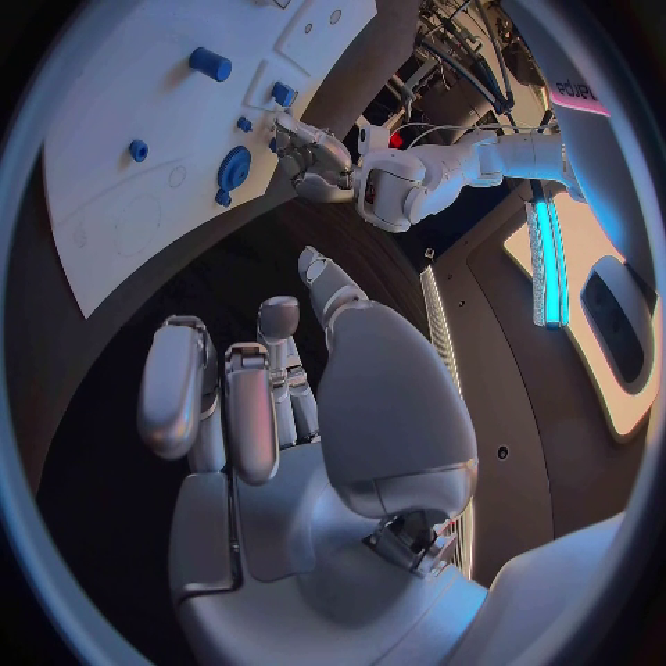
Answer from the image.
[request] Depth of the spot at (186, 251) from the viewer? I need it in metres.
[reply] 0.27
[request] Kindly provide the distance between the spot at (458, 326) and the spot at (464, 332). I need it in metres.
[reply] 0.10
[request] Camera distance of the spot at (464, 332)? I need it in metres.
[reply] 1.65
[request] Give me the depth of the spot at (480, 308). I need it in metres.
[reply] 1.59
[request] Let me know the depth of the spot at (267, 129). I need it in metres.
[reply] 0.22
[request] What's the spatial distance between the spot at (212, 215) and the spot at (267, 129)? I need it in metres.
[reply] 0.15
[request] What's the z-distance of the spot at (430, 317) from the camera? I need it in metres.
[reply] 2.14
[request] In three-dimensional space, how far apart are the spot at (430, 317) and the spot at (480, 308)? I need it in metres.
[reply] 0.64
